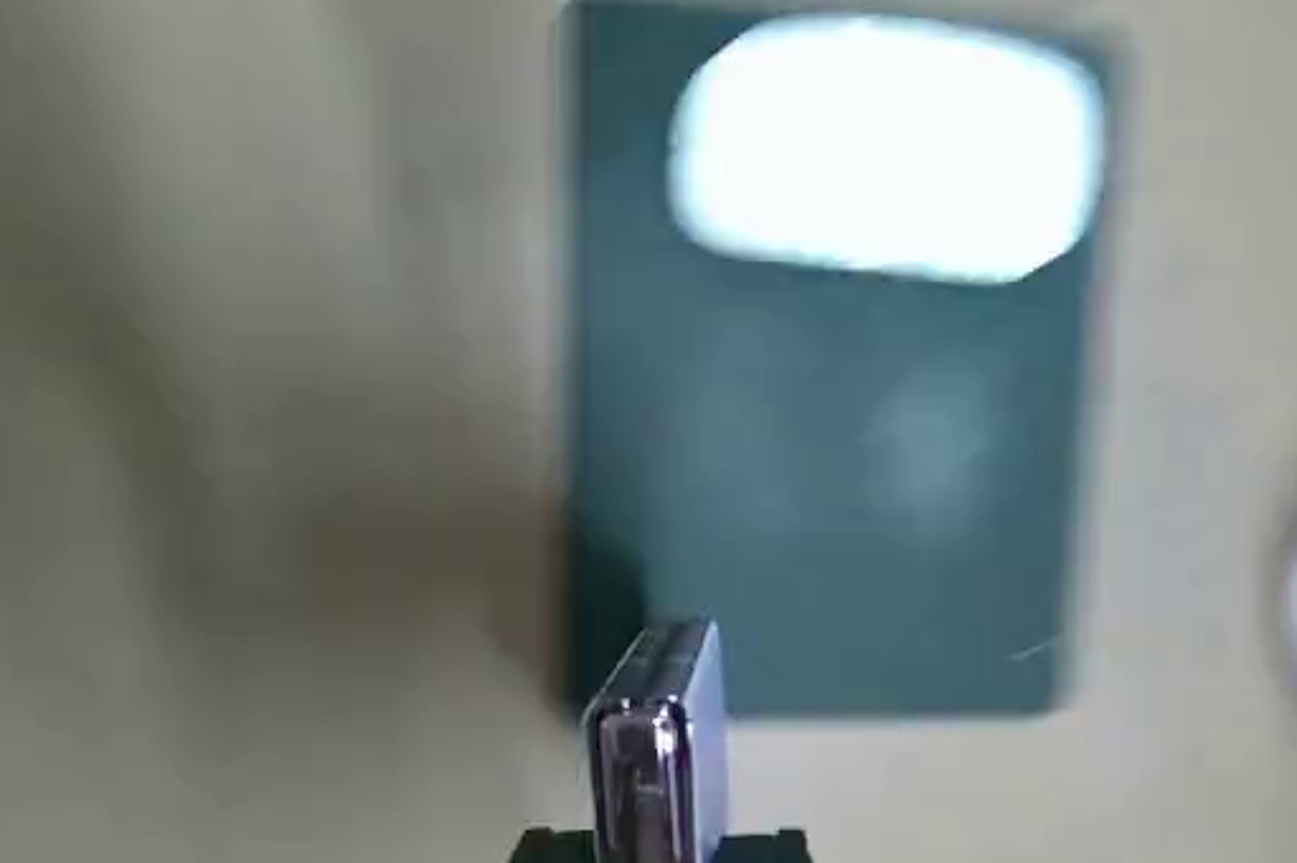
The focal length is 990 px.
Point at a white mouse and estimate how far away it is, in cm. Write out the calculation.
Position in the image: (889, 145)
Edges: (674, 121), (1103, 169)
Span in pixels = sqrt((1103 - 674)^2 + (169 - 121)^2) = 432 px
Physical span ≈ 12.4 cm
Depth = focal length * physical span / span in pixels = 990 * 12.4 / 432 = 28.4 cm
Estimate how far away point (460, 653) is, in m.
0.280
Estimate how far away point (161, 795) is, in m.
0.276
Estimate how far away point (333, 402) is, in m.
0.265
